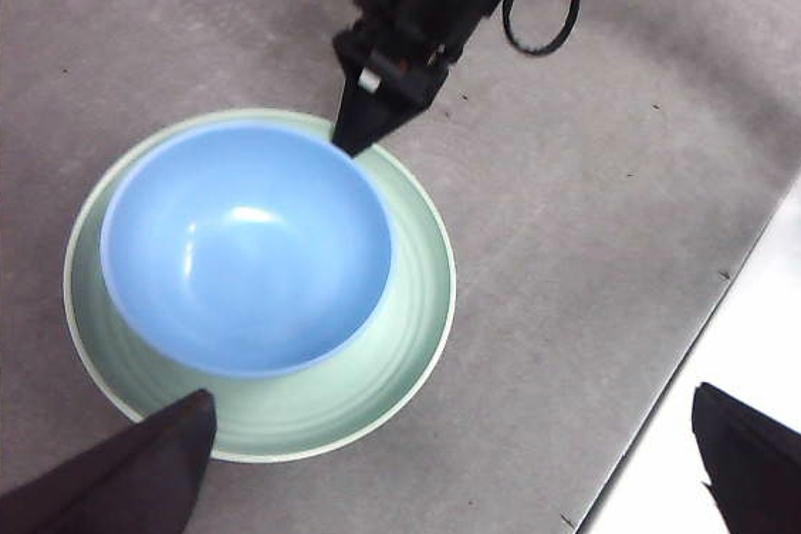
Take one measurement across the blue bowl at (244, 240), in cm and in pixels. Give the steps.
Real size ≈ 14.3 cm
Edge pixels: (115, 192), (375, 306)
Apparent size = √((375 − 115)² + (306 − 192)²) = 284 px
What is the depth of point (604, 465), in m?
0.408
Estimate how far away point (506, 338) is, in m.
0.439
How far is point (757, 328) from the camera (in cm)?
46.5
